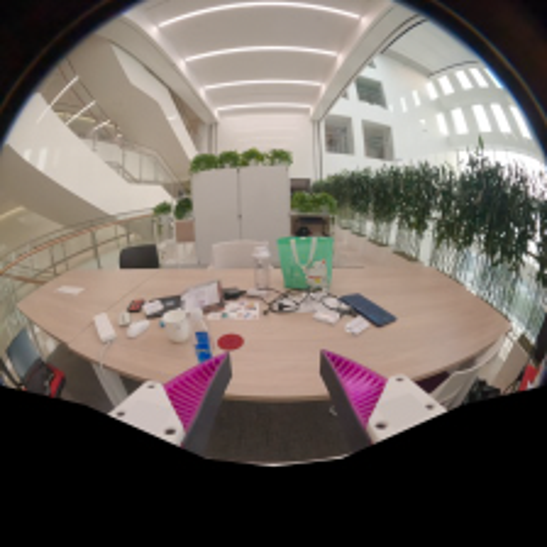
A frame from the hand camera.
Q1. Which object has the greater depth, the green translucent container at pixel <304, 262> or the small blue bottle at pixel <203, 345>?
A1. green translucent container

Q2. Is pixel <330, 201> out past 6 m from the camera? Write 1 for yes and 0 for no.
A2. 0

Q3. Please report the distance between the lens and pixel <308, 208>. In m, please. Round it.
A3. 3.3

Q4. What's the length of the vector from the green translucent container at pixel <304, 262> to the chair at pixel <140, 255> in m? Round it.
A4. 1.6

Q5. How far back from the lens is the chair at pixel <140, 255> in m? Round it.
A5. 1.8

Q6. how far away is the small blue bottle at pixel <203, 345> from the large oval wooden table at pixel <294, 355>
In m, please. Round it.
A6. 0.3

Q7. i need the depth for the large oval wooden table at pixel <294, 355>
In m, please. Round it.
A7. 0.6

